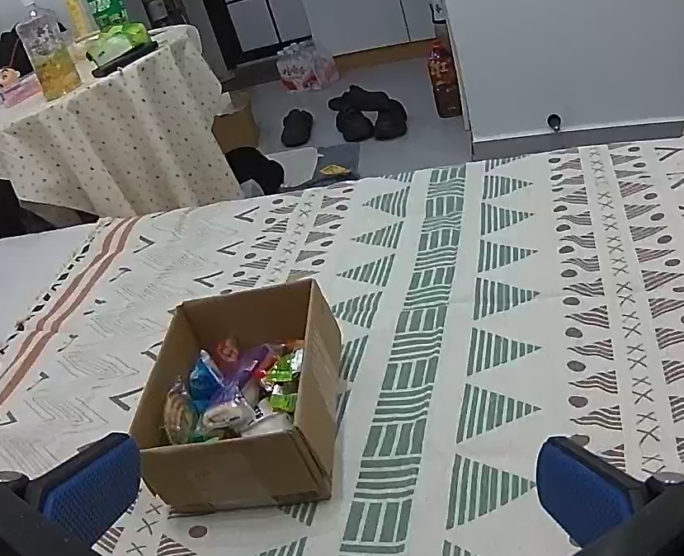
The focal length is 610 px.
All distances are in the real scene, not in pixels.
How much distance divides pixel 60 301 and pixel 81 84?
0.49 metres

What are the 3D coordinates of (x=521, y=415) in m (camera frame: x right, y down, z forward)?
(0.156, 0.119, 0.513)

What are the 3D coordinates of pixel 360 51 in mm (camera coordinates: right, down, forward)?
(96, -1137, 2952)

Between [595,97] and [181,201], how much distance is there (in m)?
1.25

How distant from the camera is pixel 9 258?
1.13 m

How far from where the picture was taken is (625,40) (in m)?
1.57

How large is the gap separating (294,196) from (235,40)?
9.613ft

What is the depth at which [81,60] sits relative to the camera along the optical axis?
1.28 metres

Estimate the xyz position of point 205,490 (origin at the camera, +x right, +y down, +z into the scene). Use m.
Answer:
(-0.115, 0.178, 0.489)

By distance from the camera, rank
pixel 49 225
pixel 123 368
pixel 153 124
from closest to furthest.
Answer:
pixel 123 368
pixel 153 124
pixel 49 225

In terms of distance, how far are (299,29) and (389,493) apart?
3380 mm

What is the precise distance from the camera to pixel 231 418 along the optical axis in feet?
1.78

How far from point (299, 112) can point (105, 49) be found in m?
1.31

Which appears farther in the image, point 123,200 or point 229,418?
point 123,200

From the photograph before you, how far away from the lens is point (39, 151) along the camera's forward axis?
1.14 meters

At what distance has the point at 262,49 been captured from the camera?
354.7 centimetres

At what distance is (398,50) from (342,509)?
2751 mm

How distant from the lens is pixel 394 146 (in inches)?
84.39

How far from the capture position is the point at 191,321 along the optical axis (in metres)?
0.64

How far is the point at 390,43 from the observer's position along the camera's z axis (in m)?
2.91

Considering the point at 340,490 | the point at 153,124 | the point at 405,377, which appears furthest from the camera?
the point at 153,124

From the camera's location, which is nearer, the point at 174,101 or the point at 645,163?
the point at 645,163
